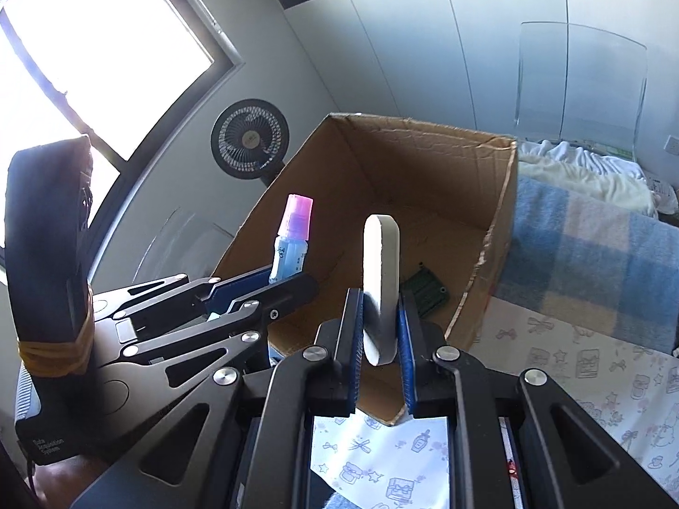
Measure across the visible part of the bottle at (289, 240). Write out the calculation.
True size: about 1.8 cm
Opposite edges: (276, 238), (307, 243)
Size in the image = sqrt((307 - 276)^2 + (243 - 238)^2) = 31 px
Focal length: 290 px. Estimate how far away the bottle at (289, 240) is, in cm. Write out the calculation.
Depth = focal length * true size / size in the image = 290 * 1.8 / 31 = 16.8 cm
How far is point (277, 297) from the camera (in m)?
0.141
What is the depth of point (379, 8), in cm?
95.9
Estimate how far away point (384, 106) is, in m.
1.515
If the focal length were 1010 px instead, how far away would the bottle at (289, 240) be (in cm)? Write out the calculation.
Depth = focal length * true size / size in the image = 1010 * 1.8 / 31 = 58.6 cm
